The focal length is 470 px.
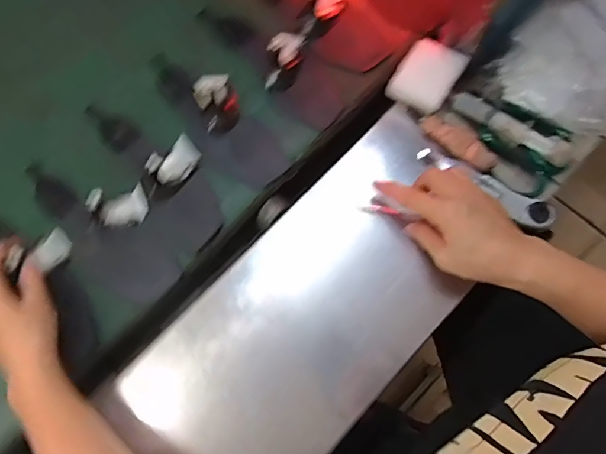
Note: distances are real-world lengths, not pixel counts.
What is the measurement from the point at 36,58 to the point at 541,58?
1.956 ft

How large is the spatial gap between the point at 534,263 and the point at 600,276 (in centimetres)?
6.2

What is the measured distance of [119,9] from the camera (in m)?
0.59

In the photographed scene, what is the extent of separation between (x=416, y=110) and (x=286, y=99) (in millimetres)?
163

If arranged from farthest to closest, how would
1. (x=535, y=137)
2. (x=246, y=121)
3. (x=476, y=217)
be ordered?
(x=246, y=121) > (x=535, y=137) > (x=476, y=217)

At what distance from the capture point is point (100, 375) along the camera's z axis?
1.560ft

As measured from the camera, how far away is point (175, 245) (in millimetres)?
521

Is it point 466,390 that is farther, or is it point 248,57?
point 248,57

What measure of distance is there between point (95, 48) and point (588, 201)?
138.1 cm

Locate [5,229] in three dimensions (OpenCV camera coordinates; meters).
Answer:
(-0.354, 0.002, 0.555)

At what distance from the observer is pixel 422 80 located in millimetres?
524

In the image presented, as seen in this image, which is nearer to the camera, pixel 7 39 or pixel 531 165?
pixel 531 165

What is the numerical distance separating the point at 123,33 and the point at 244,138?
0.22m

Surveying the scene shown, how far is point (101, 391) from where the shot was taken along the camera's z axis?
47.0 cm

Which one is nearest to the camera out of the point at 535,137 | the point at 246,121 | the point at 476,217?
the point at 476,217

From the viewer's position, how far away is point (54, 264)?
1.677 feet

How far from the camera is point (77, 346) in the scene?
1.602ft

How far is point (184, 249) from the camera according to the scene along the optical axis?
0.52 metres

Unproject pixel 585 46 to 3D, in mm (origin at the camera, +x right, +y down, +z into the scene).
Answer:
(305, -195, 505)

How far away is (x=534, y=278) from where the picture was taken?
406 mm

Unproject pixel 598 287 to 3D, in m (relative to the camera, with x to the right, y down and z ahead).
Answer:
(0.255, 0.052, 0.405)

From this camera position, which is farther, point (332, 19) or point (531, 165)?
point (332, 19)

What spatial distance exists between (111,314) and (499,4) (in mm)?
493
